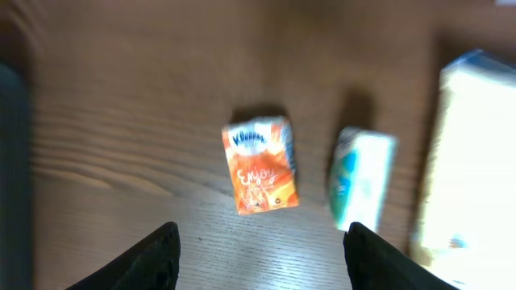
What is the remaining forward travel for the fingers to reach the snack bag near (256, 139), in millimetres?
117 millimeters

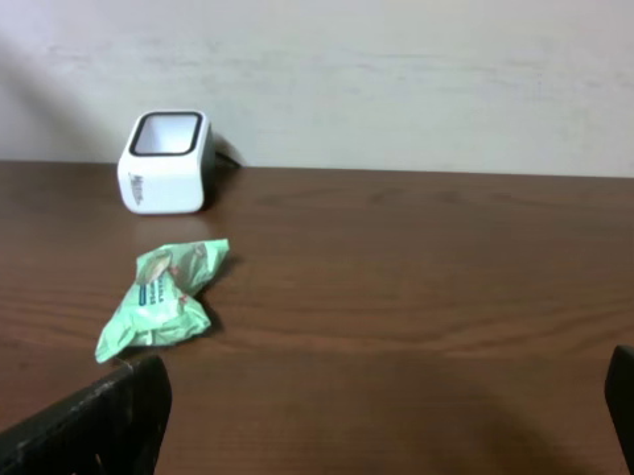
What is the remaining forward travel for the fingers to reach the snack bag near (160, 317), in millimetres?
178 millimeters

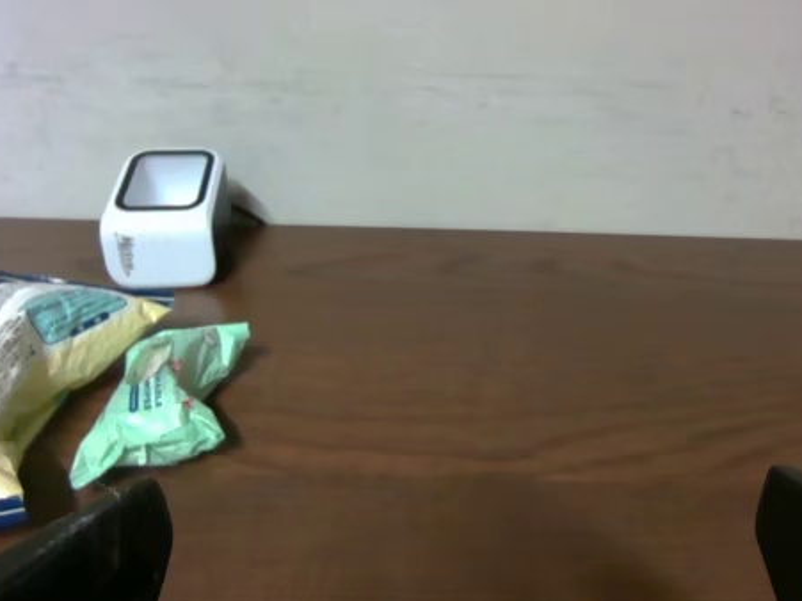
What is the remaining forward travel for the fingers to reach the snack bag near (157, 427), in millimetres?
178 millimeters

